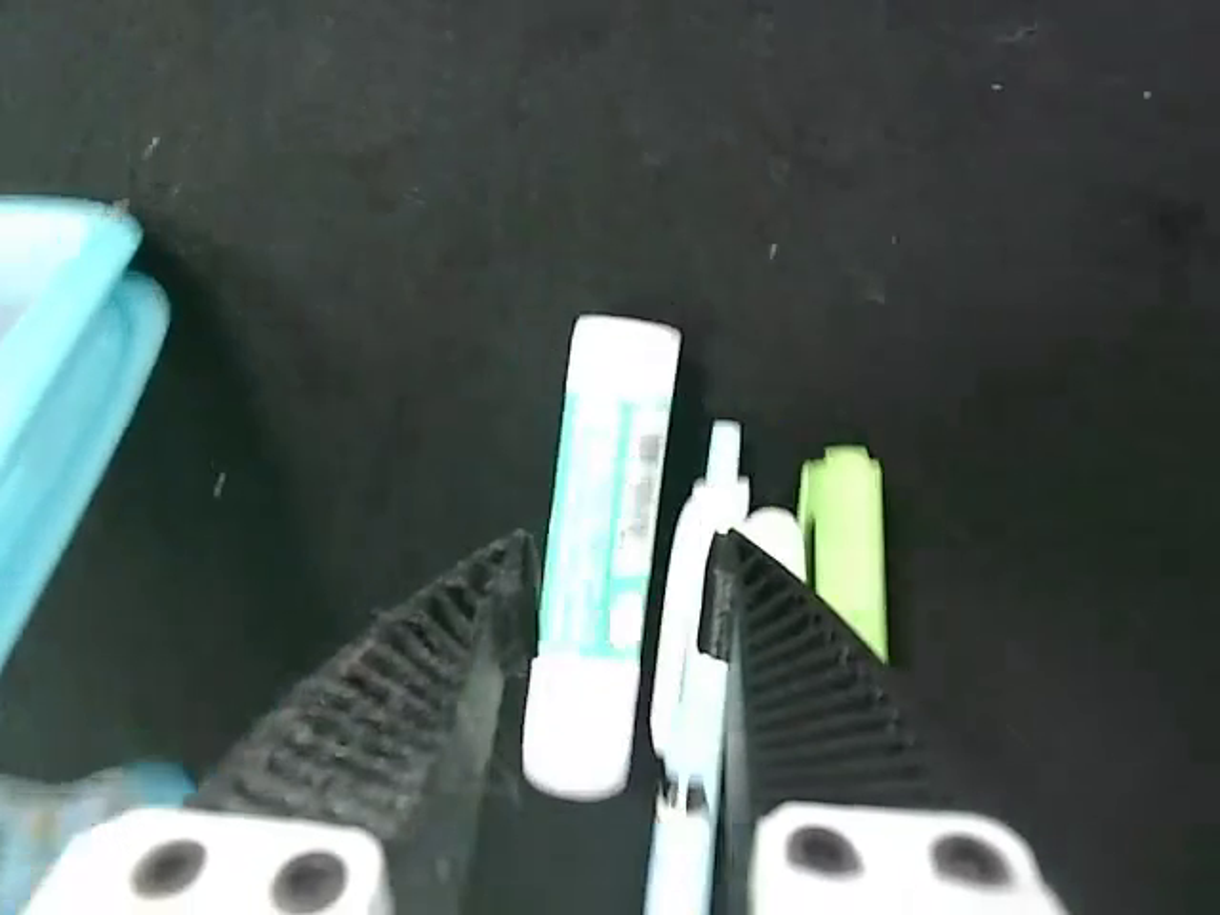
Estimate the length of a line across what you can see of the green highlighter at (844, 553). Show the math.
Real size ≈ 1.3 cm
Edges: (810, 555), (882, 552)
Apparent size = √((882 - 810)² + (555 - 552)²) = 72 px
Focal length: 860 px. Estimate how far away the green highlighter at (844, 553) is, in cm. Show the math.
Distance = focal length · real size / apparent size = 860 · 1.3 / 72 = 15.5 cm
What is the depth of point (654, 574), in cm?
17.3
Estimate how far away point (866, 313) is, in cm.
16.4
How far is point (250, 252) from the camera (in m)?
0.178
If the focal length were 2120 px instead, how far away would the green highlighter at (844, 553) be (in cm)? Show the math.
Distance = focal length · real size / apparent size = 2120 · 1.3 / 72 = 38.3 cm
